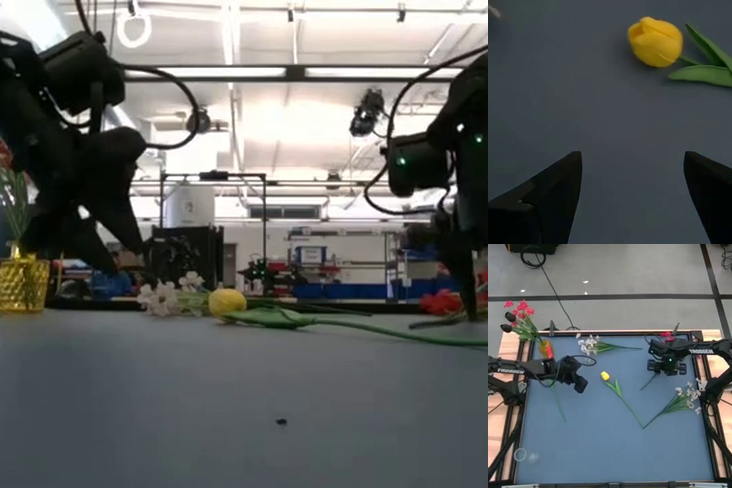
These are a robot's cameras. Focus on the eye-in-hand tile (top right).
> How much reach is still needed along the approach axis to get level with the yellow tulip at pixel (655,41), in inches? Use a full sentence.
In the pointing direction, the distance still to close between the jaws and the yellow tulip at pixel (655,41) is 3.1in.
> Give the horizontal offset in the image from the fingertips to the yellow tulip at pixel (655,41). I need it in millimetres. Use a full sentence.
In the left-right direction, the yellow tulip at pixel (655,41) is displaced from the claw by 20mm right.
